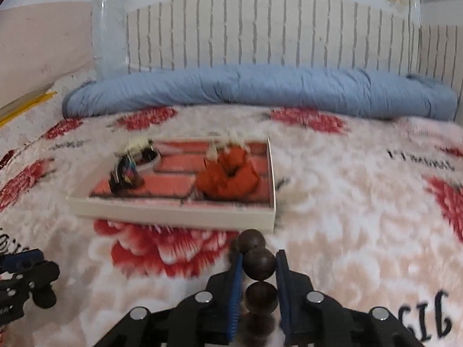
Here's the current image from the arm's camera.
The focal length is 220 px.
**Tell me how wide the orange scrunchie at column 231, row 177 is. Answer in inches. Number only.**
3.3

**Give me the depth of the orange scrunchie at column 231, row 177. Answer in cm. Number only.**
29.9

